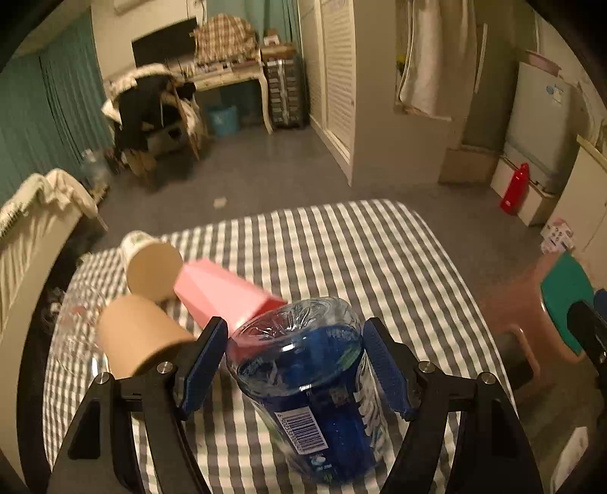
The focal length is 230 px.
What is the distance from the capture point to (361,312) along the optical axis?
0.219 metres

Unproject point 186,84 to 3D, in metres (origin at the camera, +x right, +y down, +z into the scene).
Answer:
(-0.803, -1.298, 1.229)

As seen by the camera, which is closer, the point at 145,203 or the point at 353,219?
the point at 353,219

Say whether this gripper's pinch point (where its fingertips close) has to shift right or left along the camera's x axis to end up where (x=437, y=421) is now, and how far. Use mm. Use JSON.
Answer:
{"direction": "right", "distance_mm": 40}

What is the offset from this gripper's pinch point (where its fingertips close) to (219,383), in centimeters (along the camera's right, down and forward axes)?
(-6.8, 7.5, 5.1)

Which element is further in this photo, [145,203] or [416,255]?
[145,203]

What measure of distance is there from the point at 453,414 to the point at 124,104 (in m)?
1.755

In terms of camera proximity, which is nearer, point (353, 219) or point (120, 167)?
point (353, 219)

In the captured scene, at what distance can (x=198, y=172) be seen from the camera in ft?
5.213

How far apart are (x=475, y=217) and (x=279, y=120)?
180.8 centimetres

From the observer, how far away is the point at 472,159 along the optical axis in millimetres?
1122

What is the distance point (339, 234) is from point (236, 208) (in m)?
1.037

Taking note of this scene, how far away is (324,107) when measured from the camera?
1.514 meters

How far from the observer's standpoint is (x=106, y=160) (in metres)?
1.778

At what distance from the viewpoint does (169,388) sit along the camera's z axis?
0.062 metres

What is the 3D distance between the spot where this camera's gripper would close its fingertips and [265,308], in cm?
4.3

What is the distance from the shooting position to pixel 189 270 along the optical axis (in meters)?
0.201

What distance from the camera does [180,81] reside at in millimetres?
1175

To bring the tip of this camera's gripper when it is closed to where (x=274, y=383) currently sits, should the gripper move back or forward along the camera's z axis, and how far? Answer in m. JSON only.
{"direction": "back", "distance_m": 0.050}

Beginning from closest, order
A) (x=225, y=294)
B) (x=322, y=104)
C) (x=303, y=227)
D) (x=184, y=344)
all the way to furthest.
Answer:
(x=184, y=344)
(x=225, y=294)
(x=303, y=227)
(x=322, y=104)

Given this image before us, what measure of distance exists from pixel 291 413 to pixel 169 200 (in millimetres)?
1619

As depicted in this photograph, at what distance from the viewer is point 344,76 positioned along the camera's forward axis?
0.987 metres

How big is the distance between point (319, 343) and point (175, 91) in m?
1.826

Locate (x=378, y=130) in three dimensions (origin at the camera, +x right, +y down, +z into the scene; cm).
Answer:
(41.9, -65.1, 98.7)

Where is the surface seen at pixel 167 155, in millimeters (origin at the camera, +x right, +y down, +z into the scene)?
(-1311, -1071, 1961)

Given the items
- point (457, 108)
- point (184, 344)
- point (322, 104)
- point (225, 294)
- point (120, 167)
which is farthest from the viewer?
point (120, 167)

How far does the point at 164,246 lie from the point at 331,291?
0.183 m
